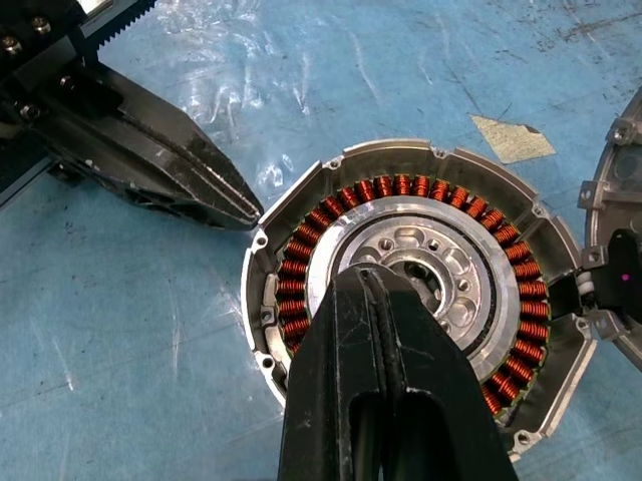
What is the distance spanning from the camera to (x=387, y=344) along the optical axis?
0.066 m

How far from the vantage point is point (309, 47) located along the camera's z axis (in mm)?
197

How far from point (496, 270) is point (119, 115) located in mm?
122

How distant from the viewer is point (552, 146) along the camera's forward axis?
6.65 inches

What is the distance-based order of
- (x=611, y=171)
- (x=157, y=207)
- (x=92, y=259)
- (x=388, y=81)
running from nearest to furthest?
(x=611, y=171), (x=157, y=207), (x=92, y=259), (x=388, y=81)

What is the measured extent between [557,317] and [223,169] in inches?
4.28

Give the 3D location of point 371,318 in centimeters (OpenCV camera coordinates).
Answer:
(1.0, 1.4, 7.3)

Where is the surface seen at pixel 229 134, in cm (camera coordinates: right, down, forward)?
(-3.9, -4.7, 17.4)

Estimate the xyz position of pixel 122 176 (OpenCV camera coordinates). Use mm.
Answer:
(-58, -19, 118)

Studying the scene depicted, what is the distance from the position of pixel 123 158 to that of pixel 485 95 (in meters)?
0.156

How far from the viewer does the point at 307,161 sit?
167mm

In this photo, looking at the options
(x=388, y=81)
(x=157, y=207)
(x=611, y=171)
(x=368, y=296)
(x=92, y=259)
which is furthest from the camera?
(x=388, y=81)

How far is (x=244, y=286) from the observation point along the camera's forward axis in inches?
4.31

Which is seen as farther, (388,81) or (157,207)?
(388,81)

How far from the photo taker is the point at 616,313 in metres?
0.099

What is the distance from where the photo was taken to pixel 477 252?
11.9 centimetres

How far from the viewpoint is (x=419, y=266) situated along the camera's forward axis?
0.393ft

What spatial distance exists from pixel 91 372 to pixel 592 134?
22.0cm

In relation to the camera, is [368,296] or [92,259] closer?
[368,296]

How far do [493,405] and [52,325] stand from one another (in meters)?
0.147

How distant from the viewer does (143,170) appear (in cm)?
11.9

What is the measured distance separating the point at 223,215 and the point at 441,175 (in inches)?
2.87
